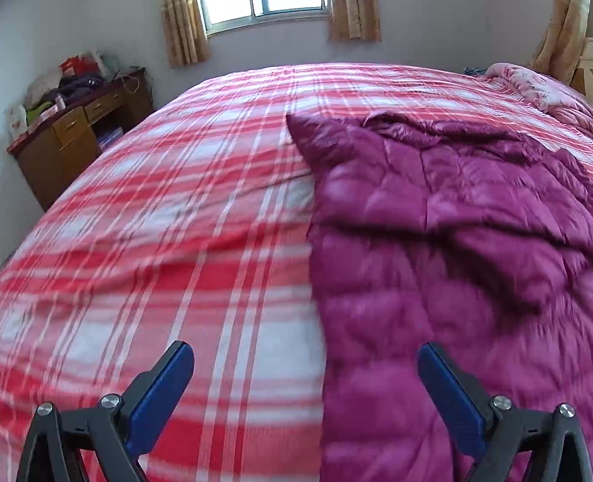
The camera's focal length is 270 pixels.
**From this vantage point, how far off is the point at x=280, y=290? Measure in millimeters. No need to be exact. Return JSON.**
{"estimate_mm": 187}

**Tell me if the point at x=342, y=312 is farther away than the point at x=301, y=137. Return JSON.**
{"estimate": false}

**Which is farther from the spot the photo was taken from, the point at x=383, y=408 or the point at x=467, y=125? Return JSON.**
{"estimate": "point at x=467, y=125"}

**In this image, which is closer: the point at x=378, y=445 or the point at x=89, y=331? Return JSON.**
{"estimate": "point at x=378, y=445"}

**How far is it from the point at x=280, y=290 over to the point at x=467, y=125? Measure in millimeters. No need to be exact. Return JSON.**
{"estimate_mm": 364}

